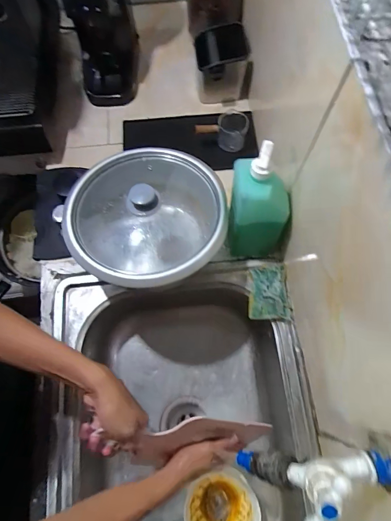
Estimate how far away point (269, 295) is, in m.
0.582
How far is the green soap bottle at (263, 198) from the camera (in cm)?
55.0
